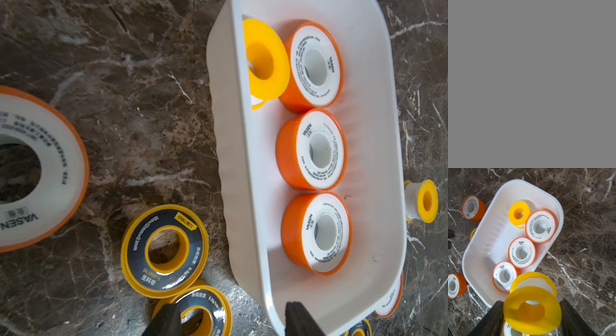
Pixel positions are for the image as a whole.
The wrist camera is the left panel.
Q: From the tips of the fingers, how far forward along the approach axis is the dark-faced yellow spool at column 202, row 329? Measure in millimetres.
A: 43 mm.
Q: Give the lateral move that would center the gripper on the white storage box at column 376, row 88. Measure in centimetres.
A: 13.0 cm right.
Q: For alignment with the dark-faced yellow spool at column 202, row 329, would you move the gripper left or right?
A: Left.
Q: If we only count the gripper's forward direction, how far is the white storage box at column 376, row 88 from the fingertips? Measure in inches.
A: 6.1 in.
